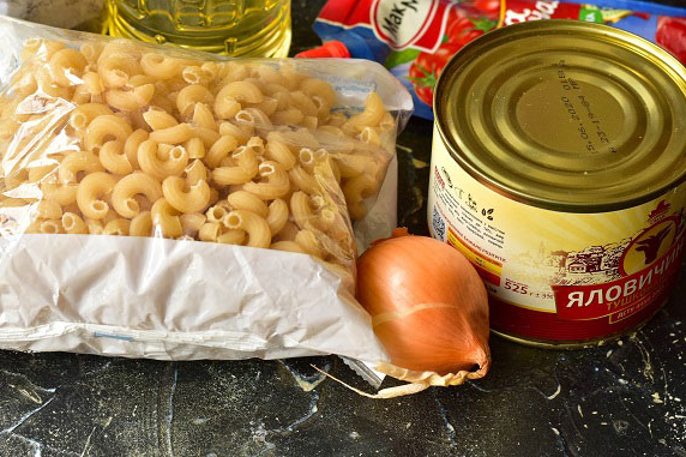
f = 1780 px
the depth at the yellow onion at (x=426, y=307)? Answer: Looking through the camera, the yellow onion at (x=426, y=307) is about 69.7 cm away.
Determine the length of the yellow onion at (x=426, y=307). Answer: The actual length of the yellow onion at (x=426, y=307) is close to 6.4 cm.
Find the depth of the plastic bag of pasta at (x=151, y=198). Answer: The camera is separated from the plastic bag of pasta at (x=151, y=198) by 69.9 cm.
